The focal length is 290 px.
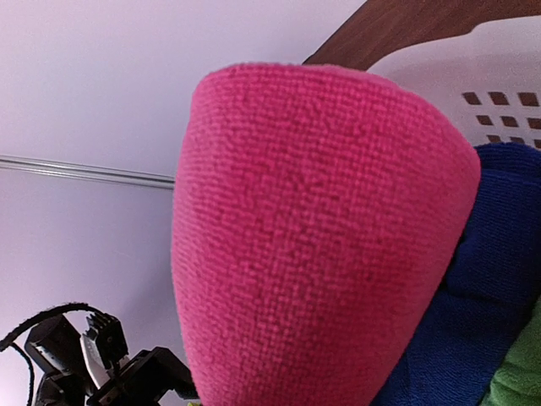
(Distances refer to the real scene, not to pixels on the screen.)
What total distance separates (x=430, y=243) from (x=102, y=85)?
482 millimetres

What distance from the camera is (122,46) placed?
11.93 inches

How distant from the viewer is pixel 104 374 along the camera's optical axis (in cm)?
21.5

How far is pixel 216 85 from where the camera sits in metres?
0.054

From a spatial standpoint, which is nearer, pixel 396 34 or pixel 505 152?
pixel 505 152

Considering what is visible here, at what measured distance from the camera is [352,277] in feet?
0.163

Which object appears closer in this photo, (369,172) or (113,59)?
(369,172)

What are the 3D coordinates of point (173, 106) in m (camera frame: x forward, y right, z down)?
(0.451, -0.172, -0.160)

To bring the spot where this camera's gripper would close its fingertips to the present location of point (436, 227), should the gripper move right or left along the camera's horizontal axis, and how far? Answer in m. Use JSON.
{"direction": "right", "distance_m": 0.031}

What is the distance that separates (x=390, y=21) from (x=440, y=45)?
197mm

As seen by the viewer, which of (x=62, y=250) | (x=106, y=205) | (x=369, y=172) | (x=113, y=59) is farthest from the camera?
(x=106, y=205)

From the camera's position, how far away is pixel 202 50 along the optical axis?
1.084 feet

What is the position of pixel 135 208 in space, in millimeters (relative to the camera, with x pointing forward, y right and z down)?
(721, -379, 20)

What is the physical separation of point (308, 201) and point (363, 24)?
284mm

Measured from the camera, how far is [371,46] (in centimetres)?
23.9

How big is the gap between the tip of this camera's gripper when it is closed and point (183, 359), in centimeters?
72.4

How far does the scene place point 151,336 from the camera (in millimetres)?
648

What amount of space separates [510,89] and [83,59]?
0.456 m

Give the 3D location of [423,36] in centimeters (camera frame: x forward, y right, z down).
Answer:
(18.3, 12.0, -13.2)

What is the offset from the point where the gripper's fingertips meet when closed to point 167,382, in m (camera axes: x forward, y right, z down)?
(0.166, -0.119, 0.145)

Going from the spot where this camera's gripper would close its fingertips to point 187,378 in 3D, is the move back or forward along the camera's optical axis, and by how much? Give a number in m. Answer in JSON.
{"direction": "forward", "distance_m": 0.148}

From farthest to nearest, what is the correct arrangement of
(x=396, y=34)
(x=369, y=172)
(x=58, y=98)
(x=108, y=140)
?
(x=108, y=140) > (x=58, y=98) > (x=396, y=34) > (x=369, y=172)

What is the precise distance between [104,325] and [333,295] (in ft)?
0.794

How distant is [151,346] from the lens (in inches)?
25.15

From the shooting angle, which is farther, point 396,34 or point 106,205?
point 106,205

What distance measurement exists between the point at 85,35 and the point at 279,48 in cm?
25.8

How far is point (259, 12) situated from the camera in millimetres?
275
